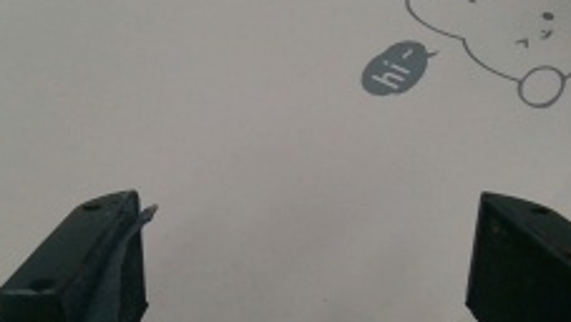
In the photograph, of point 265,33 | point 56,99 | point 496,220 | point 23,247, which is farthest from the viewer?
point 265,33

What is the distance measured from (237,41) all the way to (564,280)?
0.158 meters

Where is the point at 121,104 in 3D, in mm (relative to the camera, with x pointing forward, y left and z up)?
(191, 57, 20)

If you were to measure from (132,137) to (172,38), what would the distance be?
48 millimetres

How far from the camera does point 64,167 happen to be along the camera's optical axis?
174mm

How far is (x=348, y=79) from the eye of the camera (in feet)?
0.655

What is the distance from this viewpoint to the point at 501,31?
0.215 metres

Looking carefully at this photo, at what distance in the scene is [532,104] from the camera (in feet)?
0.637

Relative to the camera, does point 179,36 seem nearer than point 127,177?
No

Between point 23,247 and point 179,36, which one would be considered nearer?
point 23,247

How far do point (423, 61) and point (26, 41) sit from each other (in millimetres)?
150

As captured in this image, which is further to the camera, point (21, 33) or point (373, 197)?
point (21, 33)

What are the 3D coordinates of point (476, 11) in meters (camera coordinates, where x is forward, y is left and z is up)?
(0.221, -0.074, 0.058)

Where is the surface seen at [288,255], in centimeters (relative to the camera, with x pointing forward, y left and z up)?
(15.8, -0.1, -2.8)

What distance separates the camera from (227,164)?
0.579ft

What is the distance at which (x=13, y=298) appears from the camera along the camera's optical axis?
0.064 metres

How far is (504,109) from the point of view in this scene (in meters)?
0.192

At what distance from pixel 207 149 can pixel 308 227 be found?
0.043 metres

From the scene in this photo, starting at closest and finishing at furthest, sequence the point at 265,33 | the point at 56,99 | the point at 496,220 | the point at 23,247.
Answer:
the point at 496,220
the point at 23,247
the point at 56,99
the point at 265,33

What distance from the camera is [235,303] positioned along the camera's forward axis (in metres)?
0.149

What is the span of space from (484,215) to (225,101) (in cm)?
11.6

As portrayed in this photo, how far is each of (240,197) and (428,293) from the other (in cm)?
6.2

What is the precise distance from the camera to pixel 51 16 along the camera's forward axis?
0.217 metres
